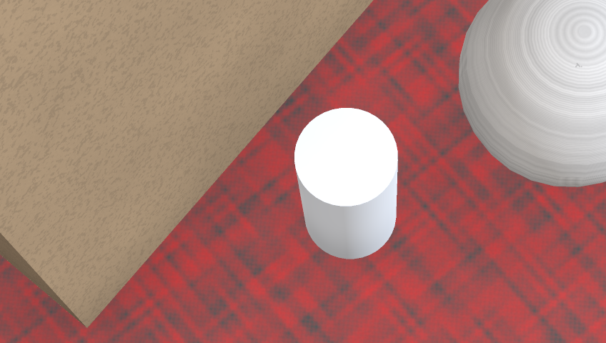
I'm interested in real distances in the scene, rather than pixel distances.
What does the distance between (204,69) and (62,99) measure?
0.255ft

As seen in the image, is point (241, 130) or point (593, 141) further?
point (241, 130)

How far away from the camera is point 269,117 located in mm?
531

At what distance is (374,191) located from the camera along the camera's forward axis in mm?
456

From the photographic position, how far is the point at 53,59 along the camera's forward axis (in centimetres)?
35.5

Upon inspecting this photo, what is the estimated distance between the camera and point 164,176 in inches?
18.79

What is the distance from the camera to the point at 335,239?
19.45 inches

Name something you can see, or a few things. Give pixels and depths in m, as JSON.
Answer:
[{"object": "cylinder", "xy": [347, 181], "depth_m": 0.457}]

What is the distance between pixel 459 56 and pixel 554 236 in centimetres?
7.2

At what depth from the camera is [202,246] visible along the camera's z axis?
0.519 m

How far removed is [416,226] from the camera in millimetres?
518

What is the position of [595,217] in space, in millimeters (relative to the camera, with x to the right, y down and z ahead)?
(99, 16, 516)

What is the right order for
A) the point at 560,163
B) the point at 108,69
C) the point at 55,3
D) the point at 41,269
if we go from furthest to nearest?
the point at 560,163
the point at 41,269
the point at 108,69
the point at 55,3

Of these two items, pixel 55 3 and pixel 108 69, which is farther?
pixel 108 69

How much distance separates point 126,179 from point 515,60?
123 millimetres

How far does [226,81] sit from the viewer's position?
1.535 feet

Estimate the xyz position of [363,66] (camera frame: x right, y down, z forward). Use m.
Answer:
(0.021, -0.037, 0.536)

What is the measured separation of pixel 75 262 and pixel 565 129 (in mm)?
153
